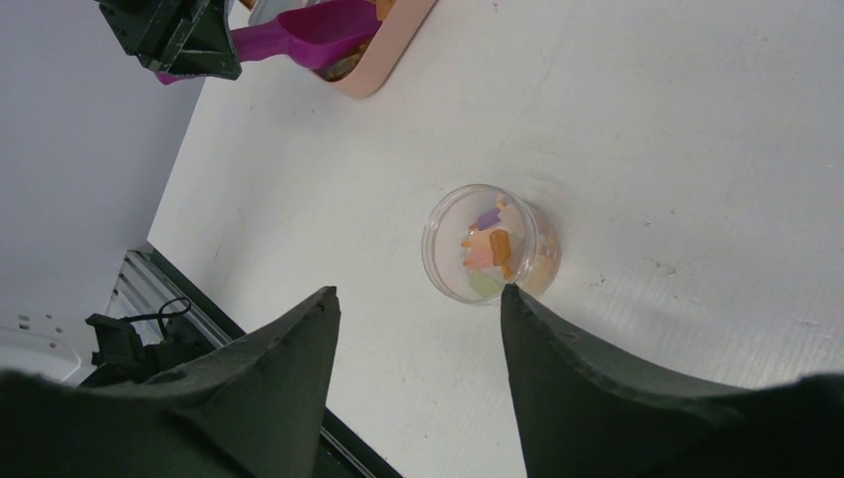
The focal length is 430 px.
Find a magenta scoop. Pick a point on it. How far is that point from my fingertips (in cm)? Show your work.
Where the fingertips would meet: at (418, 294), depth ≈ 14.9 cm
Magenta scoop: at (315, 34), depth ≈ 39.9 cm
Ahead = object depth − fingertip depth = 39.9 − 14.9 = 25.0 cm
Right of the fingertips ≈ -9.9 cm
Down from the fingertips ≈ -21.2 cm
Total distance = √(ahead² + right² + down²) = √(25.0² + (-9.9)² + (-21.2)²) = 34.2 cm
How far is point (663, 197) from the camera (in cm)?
28.4
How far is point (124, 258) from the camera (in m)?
0.736
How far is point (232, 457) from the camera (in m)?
0.066
